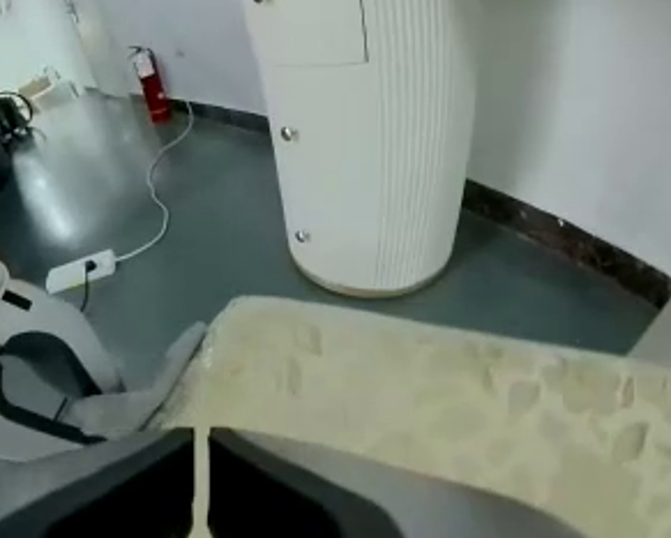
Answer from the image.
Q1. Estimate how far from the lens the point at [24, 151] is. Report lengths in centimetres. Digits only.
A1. 180.8

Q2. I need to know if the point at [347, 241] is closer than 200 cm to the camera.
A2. yes

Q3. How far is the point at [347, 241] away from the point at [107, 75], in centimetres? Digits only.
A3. 309.5

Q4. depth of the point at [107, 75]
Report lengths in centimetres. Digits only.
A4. 237.0

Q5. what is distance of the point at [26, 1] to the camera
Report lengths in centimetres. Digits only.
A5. 216.7

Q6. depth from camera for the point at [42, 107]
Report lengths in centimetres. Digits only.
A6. 272.9

